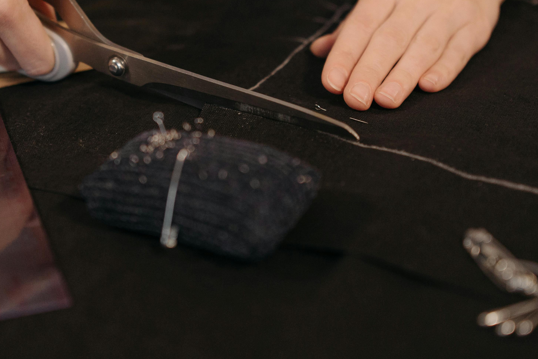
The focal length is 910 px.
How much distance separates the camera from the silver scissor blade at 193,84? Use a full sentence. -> The z-distance from the camera to the silver scissor blade at 193,84 is 46.9 cm.
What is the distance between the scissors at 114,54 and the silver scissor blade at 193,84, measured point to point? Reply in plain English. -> Straight-line distance, the scissors at 114,54 to the silver scissor blade at 193,84: 5.5 cm.
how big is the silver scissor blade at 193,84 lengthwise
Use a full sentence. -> The estimated length of the silver scissor blade at 193,84 is 17.3 cm.
